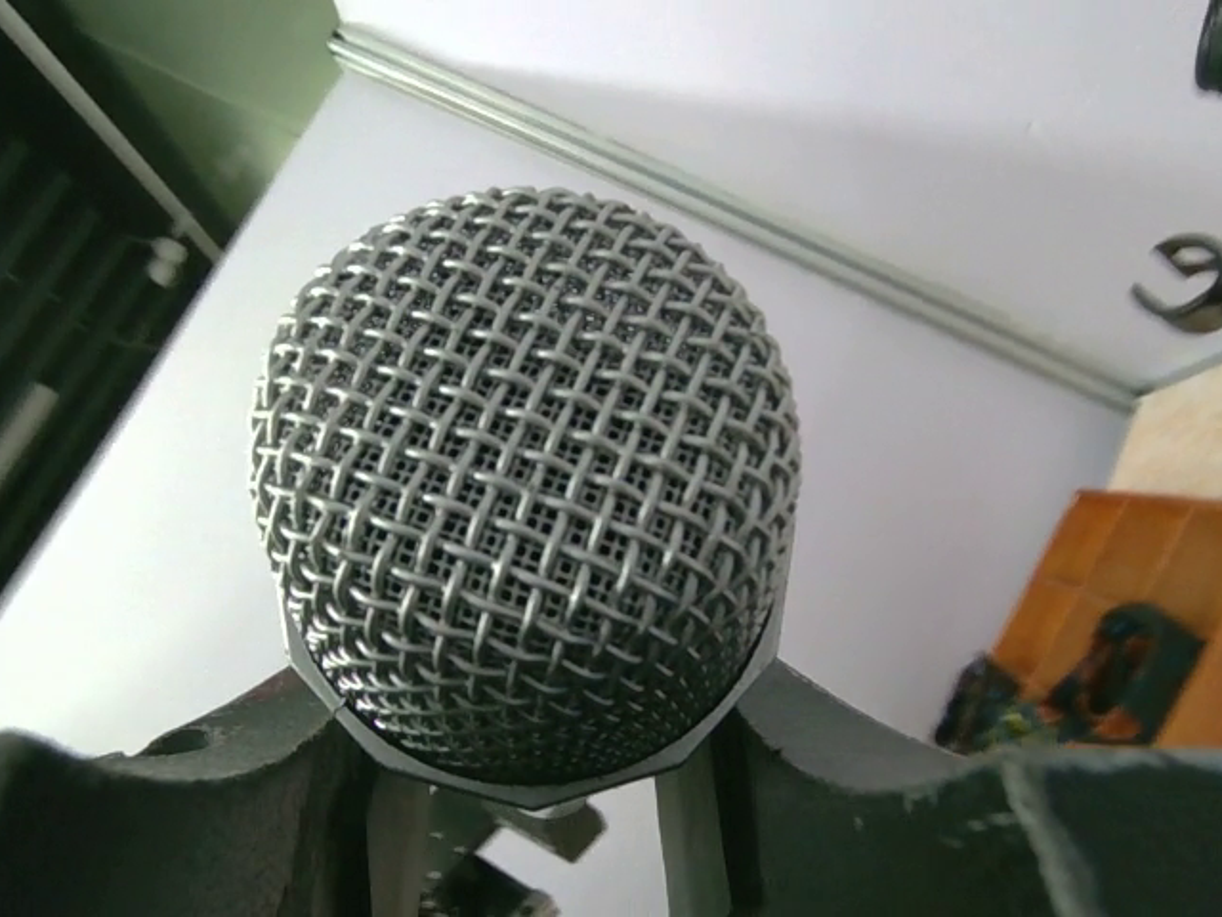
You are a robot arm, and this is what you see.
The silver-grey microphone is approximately 4.9 centimetres in width.
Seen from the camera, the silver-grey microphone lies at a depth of 6.8 centimetres.
